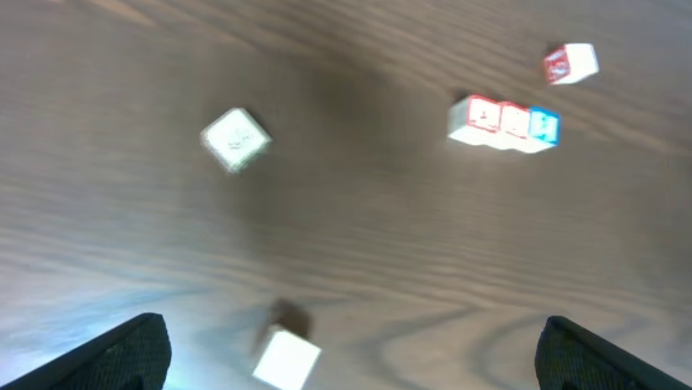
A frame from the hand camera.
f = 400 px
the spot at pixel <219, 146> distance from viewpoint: 264 mm
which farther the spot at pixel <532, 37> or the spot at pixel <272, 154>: the spot at pixel <532, 37>
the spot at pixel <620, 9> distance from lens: 452 mm
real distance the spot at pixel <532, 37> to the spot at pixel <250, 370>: 400 mm
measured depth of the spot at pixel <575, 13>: 428 mm
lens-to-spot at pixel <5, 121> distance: 254 mm
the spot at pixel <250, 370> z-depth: 276 mm
